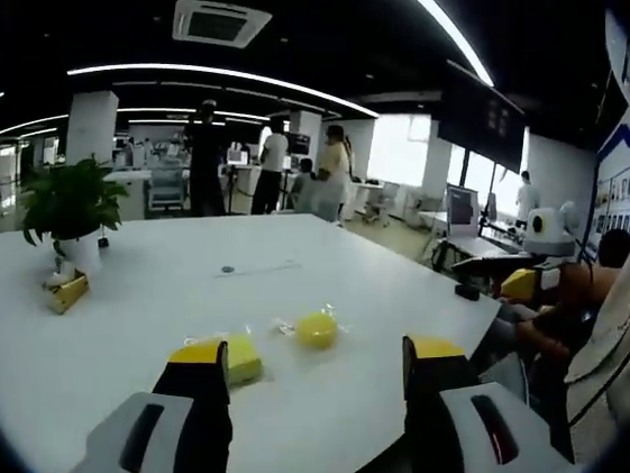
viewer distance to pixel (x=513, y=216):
325.7 cm
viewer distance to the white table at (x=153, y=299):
45.5 cm
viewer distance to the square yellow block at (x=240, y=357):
32.3 cm
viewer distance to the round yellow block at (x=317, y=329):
43.1 cm
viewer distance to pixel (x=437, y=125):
437.6 cm
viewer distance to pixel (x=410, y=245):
386.0 cm
